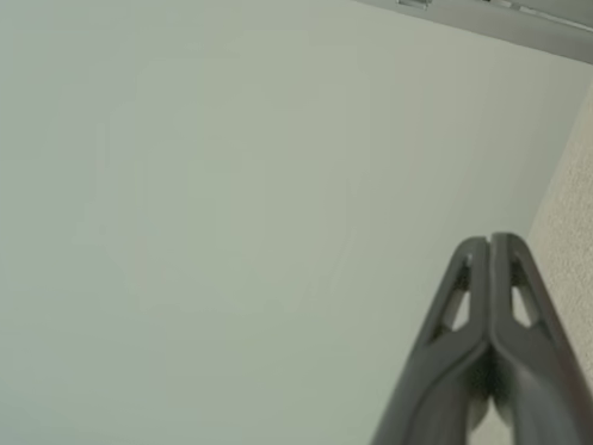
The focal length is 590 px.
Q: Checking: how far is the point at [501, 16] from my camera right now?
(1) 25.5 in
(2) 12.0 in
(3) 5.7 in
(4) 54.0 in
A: 1
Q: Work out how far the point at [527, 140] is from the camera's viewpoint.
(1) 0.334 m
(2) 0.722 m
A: 2
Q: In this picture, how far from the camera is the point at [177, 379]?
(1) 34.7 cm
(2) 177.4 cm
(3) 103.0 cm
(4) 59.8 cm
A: 3
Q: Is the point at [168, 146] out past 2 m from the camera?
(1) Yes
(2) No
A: 2
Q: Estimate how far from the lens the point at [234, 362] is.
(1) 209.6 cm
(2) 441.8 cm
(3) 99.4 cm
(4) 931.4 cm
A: 3
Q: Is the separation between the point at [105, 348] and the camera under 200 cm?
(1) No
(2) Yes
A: 2
